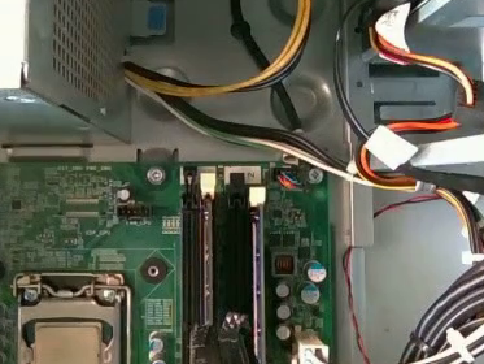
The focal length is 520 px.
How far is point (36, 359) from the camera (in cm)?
22.9
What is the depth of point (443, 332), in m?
0.18
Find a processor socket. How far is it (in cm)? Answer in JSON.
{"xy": [73, 315], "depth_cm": 23.0}
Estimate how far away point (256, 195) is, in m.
0.22
